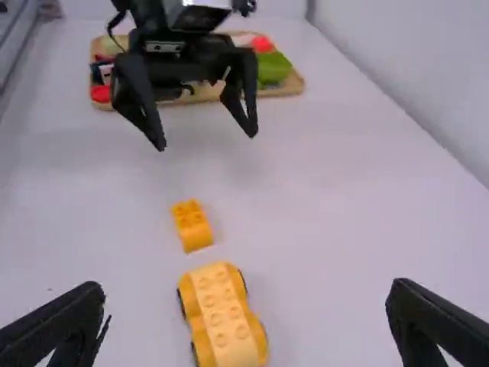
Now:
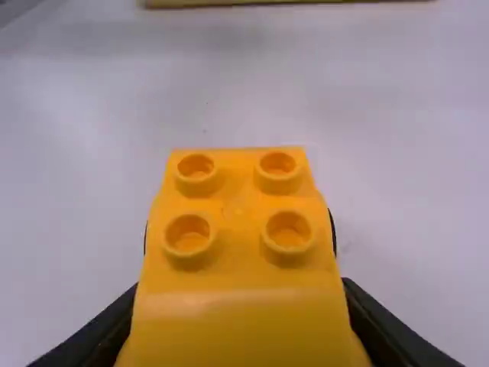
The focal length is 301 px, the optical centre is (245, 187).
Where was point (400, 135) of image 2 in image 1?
[278, 216]
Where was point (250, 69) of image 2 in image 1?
[196, 171]
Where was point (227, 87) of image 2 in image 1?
[185, 189]
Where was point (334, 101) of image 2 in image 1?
[246, 195]
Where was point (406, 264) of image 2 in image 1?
[279, 286]
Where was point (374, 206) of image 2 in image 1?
[266, 260]
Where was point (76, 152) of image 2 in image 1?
[111, 249]
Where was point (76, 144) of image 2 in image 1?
[109, 244]
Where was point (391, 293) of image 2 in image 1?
[273, 299]
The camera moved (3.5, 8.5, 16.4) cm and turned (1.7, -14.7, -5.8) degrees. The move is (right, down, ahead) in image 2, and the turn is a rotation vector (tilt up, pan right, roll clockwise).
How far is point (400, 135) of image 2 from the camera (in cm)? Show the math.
In image 1: (278, 216)
Lens distortion: small
With the camera's turn undone = (278, 216) rotated by (-1.7, 14.7, 5.8) degrees = (357, 235)
Disparity in y = 235 - 135 = 100 px
Pixels from centre = 235 - 187 = 48 px
Depth = (focal length · move down - pixels from centre · move ahead) / disparity = (301 · 8.5 - 48 · 16.4) / 100 = (2558.5 - 787.2) / 100 = 1771.3 / 100 = 17.7 cm
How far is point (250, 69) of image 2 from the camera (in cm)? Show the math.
In image 1: (196, 171)
Lens distortion: small
With the camera's turn undone = (196, 171) rotated by (-1.7, 14.7, 5.8) degrees = (275, 179)
Disparity in y = 179 - 69 = 110 px
Pixels from centre = 179 - 187 = -8 px
Depth = (focal length · move down - pixels from centre · move ahead) / disparity = (301 · 8.5 - (-8) · 16.4) / 110 = (2558.5 - (-131.2)) / 110 = 2689.7 / 110 = 24.5 cm
